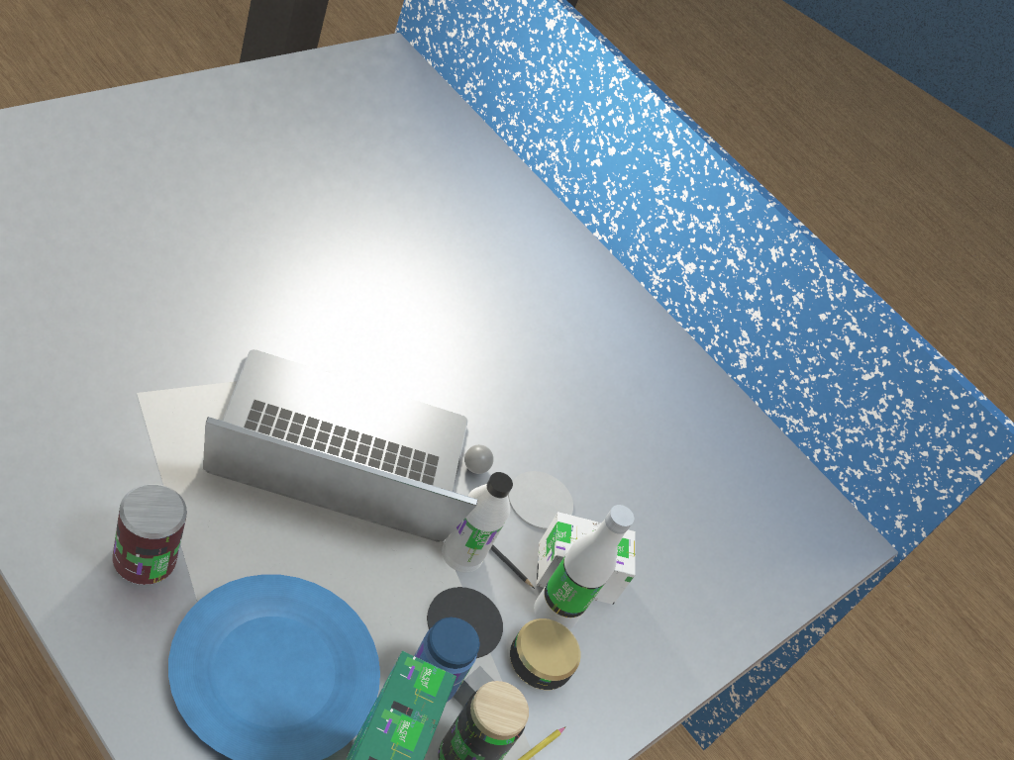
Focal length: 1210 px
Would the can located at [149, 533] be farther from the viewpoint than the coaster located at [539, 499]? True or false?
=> False.
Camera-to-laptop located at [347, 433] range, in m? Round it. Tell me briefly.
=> It's 1.6 meters away.
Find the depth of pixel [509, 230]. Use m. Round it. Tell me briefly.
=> Around 2.1 meters.
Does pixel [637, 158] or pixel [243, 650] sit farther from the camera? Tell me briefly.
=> Pixel [637, 158] is farther.
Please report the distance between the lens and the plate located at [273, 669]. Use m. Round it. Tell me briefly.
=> Looks like 1.4 meters.
